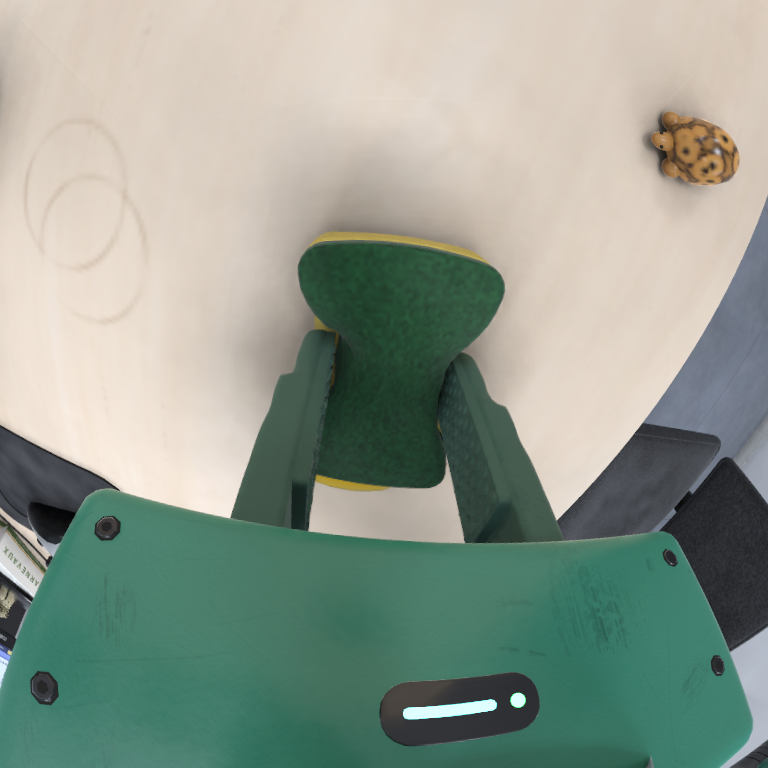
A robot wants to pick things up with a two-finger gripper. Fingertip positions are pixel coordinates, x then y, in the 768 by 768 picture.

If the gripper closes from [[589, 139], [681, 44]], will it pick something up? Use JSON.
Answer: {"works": false, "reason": "misses"}

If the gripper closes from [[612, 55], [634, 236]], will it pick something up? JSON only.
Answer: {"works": false, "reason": "misses"}

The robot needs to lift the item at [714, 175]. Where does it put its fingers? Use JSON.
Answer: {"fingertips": [[675, 89], [684, 208]]}

